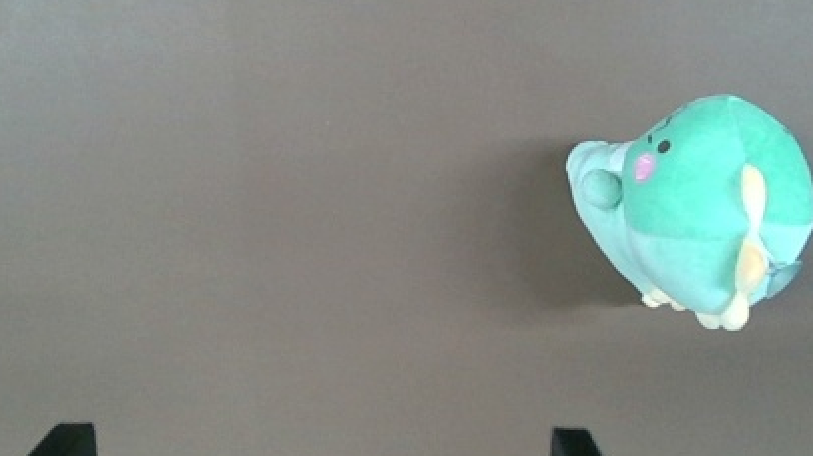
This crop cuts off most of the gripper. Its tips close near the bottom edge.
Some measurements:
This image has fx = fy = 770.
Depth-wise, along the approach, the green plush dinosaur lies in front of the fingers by 254 millimeters.
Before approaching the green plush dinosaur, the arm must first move 186 millimeters to the right and 12 millimeters up.
